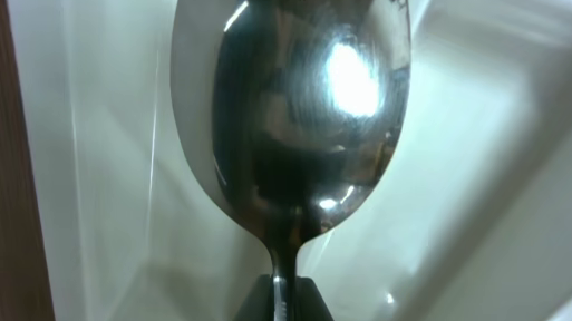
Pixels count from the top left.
1. Need to know if point <300, 310> is further from the camera than point <120, 163>.
no
2. Okay, point <417, 263> versus point <469, 83>: which one's closer to the camera?
point <469, 83>
3. What's the z-distance of point <99, 57> from the camera? Report lengths in centimeters.
13.4 cm
